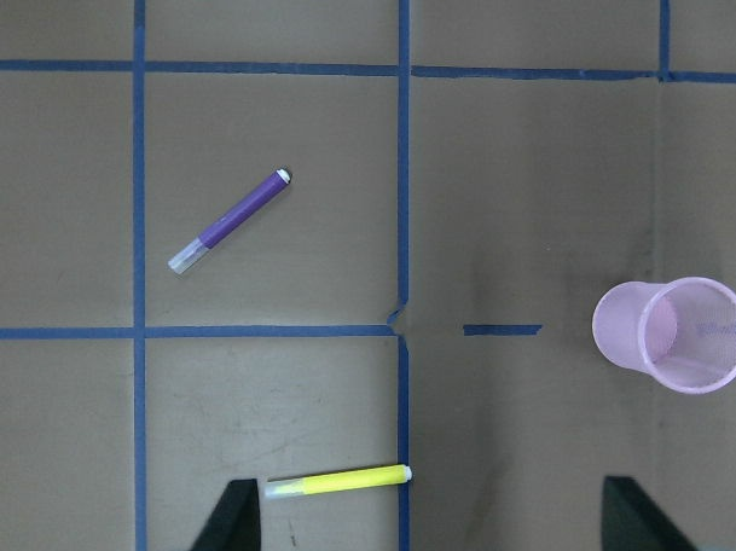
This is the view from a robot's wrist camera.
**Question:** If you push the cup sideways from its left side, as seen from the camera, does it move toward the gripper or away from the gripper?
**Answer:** Away from the gripper

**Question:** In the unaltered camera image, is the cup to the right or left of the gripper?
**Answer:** Right

